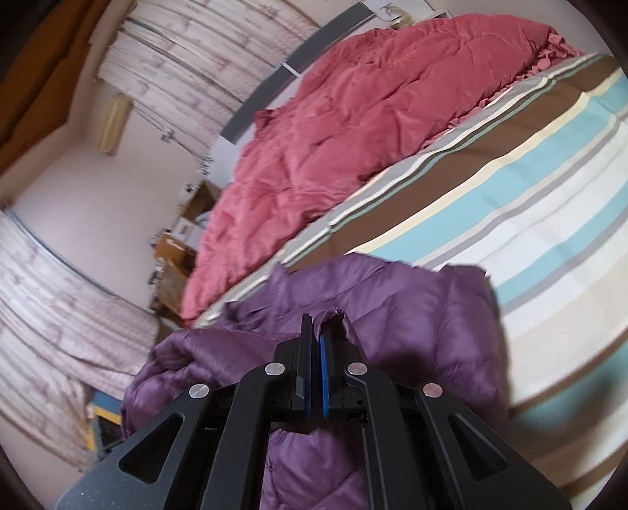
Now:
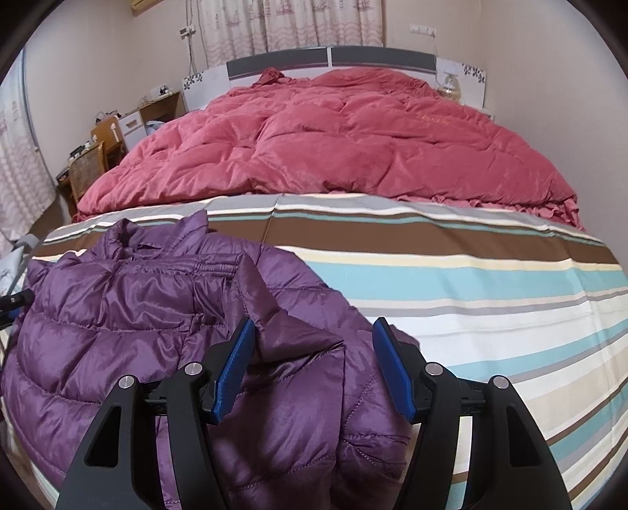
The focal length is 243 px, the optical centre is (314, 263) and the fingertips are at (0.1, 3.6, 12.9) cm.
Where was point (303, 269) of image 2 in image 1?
[367, 260]
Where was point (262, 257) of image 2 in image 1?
[334, 268]
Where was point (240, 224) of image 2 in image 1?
[312, 254]
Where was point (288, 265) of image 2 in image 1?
[355, 264]
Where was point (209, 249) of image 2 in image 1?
[295, 287]
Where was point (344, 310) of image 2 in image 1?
[409, 273]
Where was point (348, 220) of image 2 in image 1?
[387, 197]
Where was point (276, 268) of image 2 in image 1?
[347, 271]
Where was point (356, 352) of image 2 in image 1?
[422, 302]
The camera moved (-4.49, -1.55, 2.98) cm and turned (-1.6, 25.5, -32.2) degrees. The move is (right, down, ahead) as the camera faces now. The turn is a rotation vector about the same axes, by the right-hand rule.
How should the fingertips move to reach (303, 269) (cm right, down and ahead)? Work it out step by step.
Match in image 1: (367, 260)
Lens distortion: small
With the camera's turn undone = (367, 260) rotated by (1.6, -25.5, 32.2) degrees = (258, 252)
Disparity in x = 258 - 303 = -45 px
Pixels from centre = 258 - 314 = -56 px
Depth = (focal length * move right - pixels from centre * move ahead) / disparity = (243 * (-4.49) - (-56) * 2.98) / (-45) = (-1091.07 - (-166.88)) / (-45) = -924.19 / (-45) = 20.5 cm
Right of the camera = (x - centre x) * depth / focal length = (303 - 314) * 20.5 / 243 = -0.9 cm
Down from the camera = (y - centre y) * depth / focal length = (269 - 263) * 20.5 / 243 = 0.5 cm
From the fingertips = (right, down, depth) - fingertips = (-0.9, 0.5, 20.5) - (0.1, 3.6, 12.9) = (-1.0, -3.1, 7.6) cm
Between the fingers? no
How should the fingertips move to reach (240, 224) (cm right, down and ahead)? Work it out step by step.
Match in image 1: (312, 254)
Lens distortion: too large to triangulate
Depth by eye: about 29.3 cm
Right of the camera: about -9.3 cm
Down from the camera: about -5.0 cm
From the fingertips = (right, down, depth) - fingertips = (-9.3, -5.0, 29.3) - (0.1, 3.6, 12.9) = (-9.4, -8.6, 16.4) cm
Between the fingers? no
